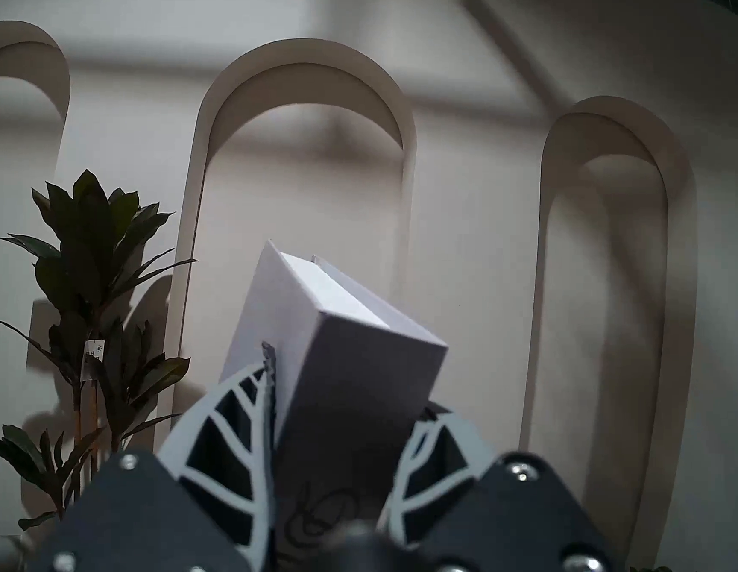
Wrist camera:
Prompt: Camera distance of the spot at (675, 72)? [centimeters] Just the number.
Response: 169.0

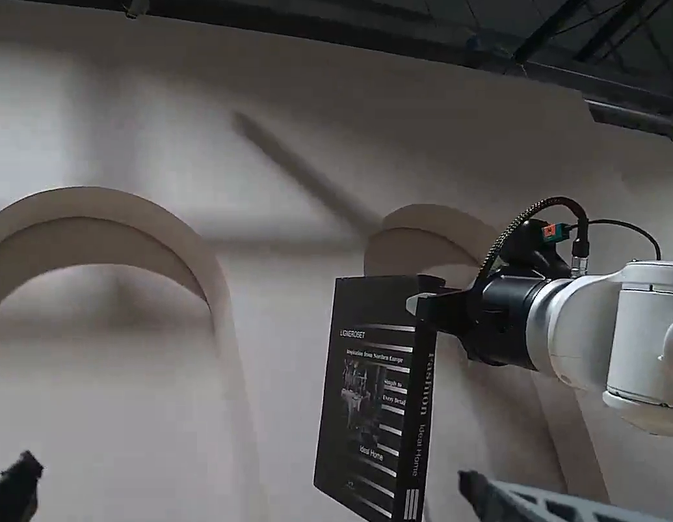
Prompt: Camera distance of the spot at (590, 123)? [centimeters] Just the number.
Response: 328.5

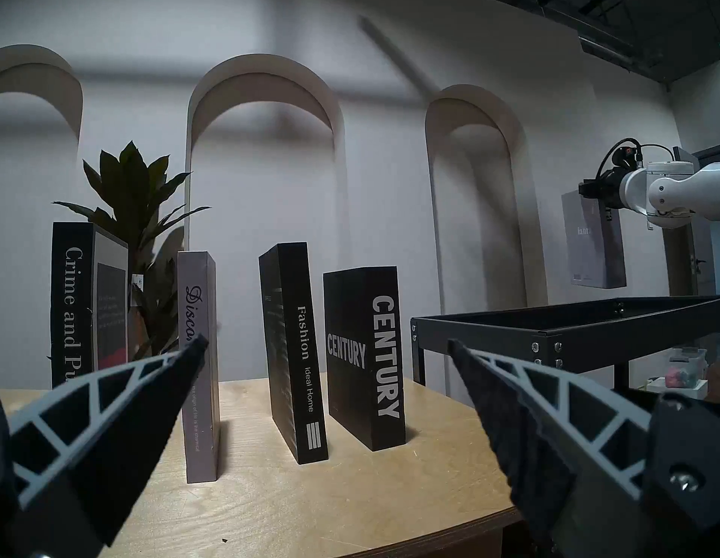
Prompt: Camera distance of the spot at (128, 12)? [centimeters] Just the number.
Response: 149.2

